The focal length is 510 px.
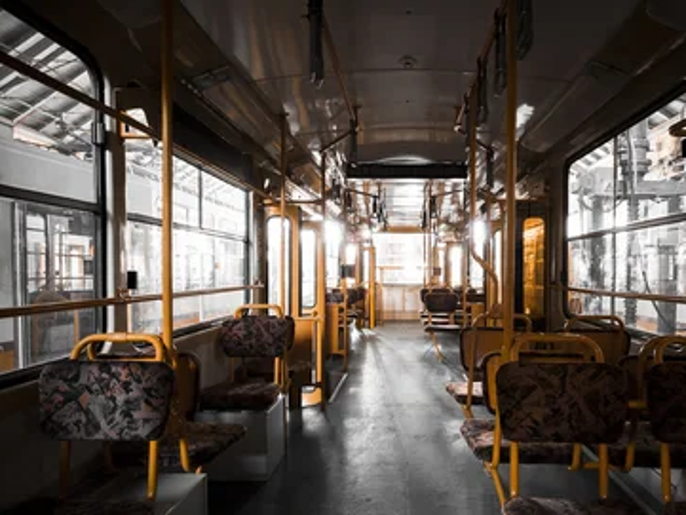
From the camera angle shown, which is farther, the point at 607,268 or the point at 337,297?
the point at 337,297

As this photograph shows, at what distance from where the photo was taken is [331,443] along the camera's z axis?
169 inches

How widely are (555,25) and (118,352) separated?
323cm

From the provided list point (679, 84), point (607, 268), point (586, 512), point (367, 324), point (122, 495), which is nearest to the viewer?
point (586, 512)

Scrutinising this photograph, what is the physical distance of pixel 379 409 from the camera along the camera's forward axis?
5.37m

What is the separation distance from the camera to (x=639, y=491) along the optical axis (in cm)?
302

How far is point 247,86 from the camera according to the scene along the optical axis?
4.12 metres

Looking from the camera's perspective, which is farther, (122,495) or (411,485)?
(411,485)

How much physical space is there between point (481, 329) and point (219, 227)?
2.91 metres

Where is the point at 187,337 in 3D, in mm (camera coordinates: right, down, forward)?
(-1162, 617, 4041)

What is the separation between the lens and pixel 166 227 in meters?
2.67

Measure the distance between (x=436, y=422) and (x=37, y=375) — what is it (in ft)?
11.2

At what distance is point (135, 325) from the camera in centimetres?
393

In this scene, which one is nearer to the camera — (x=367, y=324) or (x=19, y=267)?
(x=19, y=267)

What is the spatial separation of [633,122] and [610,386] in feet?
9.07

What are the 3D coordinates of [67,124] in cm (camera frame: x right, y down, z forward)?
(-202, -97, 417)

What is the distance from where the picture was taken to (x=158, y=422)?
218 centimetres

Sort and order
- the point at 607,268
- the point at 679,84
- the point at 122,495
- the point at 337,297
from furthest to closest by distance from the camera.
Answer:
the point at 337,297, the point at 607,268, the point at 679,84, the point at 122,495

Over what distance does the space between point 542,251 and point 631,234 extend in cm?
203

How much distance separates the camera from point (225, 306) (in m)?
5.53

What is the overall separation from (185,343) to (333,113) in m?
2.33

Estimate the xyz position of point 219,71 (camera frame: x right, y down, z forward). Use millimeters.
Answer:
(-851, -1308, 3864)

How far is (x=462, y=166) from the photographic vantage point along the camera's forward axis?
6334mm
